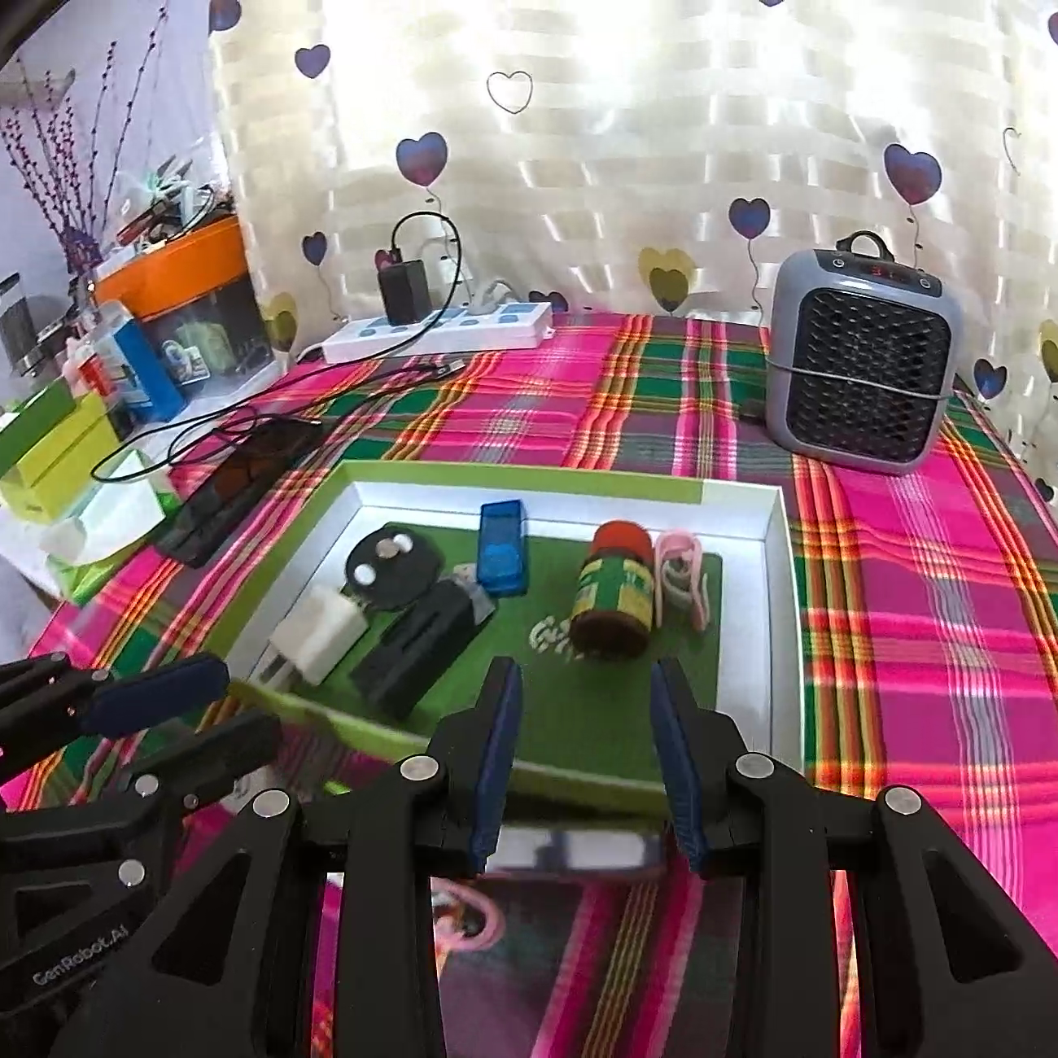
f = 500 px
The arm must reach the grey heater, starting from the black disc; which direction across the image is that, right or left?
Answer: Right
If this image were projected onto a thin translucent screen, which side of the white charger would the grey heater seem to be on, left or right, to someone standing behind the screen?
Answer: Left
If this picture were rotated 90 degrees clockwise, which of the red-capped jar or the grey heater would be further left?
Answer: The red-capped jar
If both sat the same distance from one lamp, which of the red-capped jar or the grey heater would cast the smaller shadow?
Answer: The red-capped jar
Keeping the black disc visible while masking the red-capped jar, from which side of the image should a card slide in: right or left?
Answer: Right
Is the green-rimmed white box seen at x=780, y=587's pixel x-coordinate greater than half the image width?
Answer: Yes
